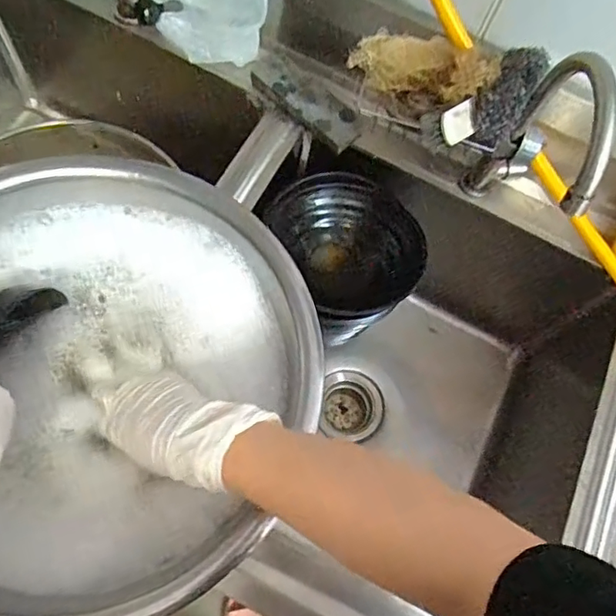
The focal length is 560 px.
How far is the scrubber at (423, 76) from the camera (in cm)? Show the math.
Edges: (351, 49), (476, 91)
Real span ≈ 14.0 cm
Span in pixels = sqrt((476 - 351)^2 + (91 - 49)^2) = 132 px
Distance = focal length * real span / span in pixels = 560 * 14.0 / 132 = 59.4 cm
